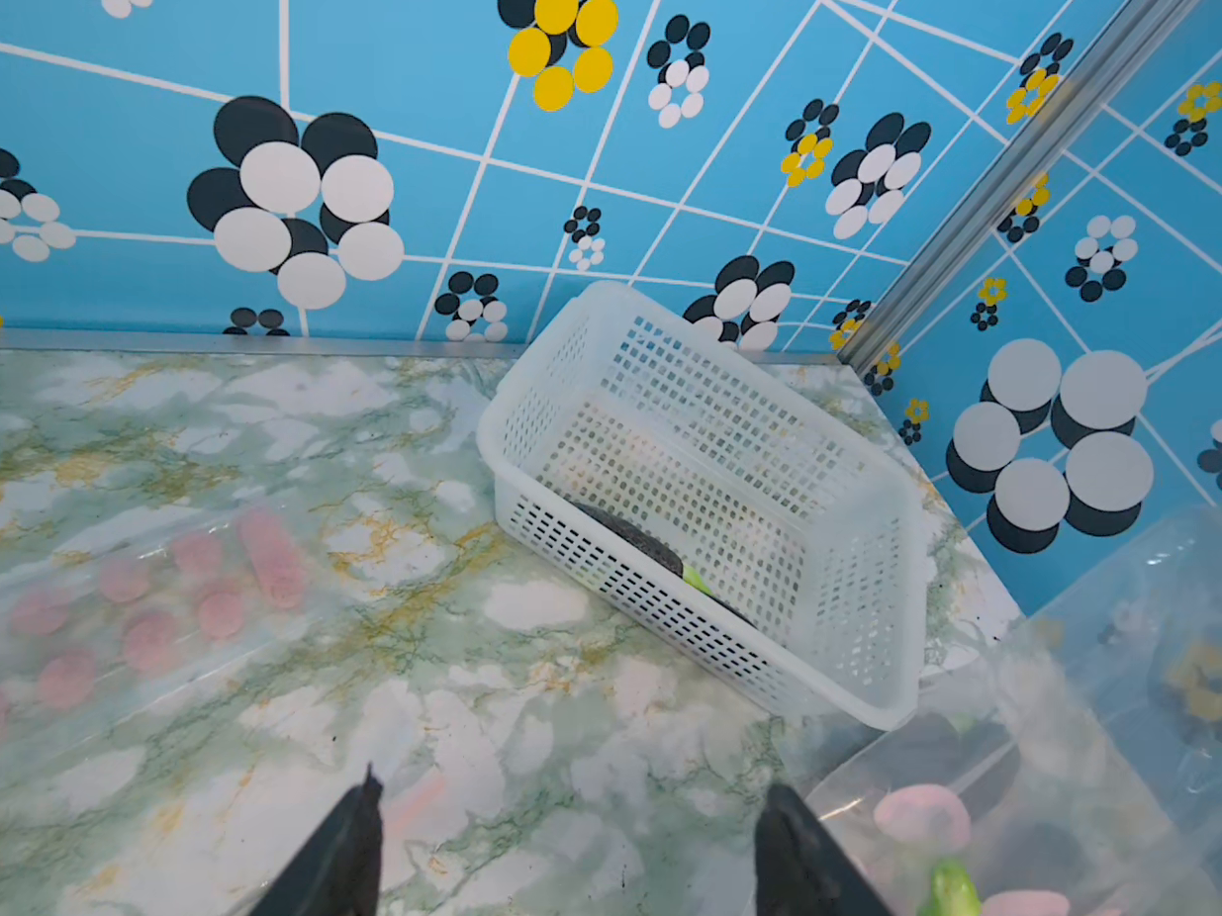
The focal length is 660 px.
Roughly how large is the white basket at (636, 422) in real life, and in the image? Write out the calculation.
Real span ≈ 35.8 cm
Opposite edges: (513, 368), (921, 645)
Span in the image = √((921 - 513)² + (645 - 368)²) = 493 px
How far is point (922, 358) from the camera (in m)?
0.893
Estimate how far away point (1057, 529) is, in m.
0.759
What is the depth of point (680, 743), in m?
0.489
